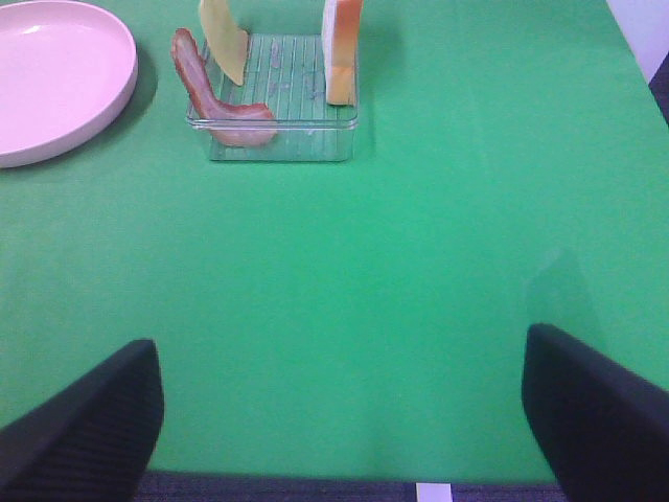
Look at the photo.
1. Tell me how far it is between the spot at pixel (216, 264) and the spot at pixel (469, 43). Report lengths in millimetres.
The spot at pixel (216, 264) and the spot at pixel (469, 43) sit about 337 mm from each other.
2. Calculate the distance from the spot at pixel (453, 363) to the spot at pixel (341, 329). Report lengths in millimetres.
The spot at pixel (453, 363) and the spot at pixel (341, 329) are 76 mm apart.
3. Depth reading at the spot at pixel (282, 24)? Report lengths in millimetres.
The estimated depth of the spot at pixel (282, 24) from the camera is 543 mm.
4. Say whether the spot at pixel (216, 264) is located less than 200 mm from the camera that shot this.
No.
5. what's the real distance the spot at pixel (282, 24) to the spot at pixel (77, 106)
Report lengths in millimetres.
Taking depth into account, the spot at pixel (282, 24) and the spot at pixel (77, 106) are 216 mm apart.
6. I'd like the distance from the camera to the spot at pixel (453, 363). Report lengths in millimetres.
In camera coordinates, the spot at pixel (453, 363) has a depth of 339 mm.
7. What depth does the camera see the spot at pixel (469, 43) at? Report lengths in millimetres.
The range from the camera to the spot at pixel (469, 43) is 524 mm.
